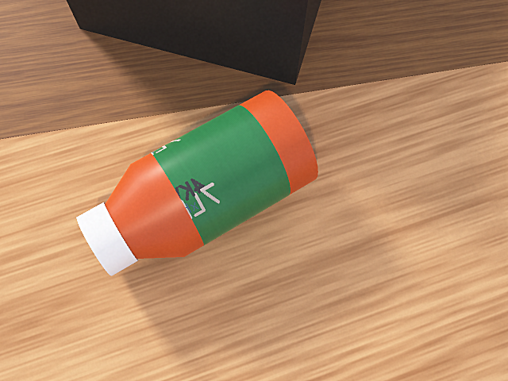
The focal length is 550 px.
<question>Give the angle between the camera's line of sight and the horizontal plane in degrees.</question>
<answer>70 degrees</answer>
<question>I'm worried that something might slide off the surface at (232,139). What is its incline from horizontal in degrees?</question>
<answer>7 degrees</answer>
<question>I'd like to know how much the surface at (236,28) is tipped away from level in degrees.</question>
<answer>90 degrees</answer>
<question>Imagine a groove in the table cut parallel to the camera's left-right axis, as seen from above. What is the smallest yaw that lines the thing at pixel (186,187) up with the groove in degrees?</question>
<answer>32 degrees</answer>
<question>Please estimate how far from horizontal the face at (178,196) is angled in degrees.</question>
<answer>18 degrees</answer>
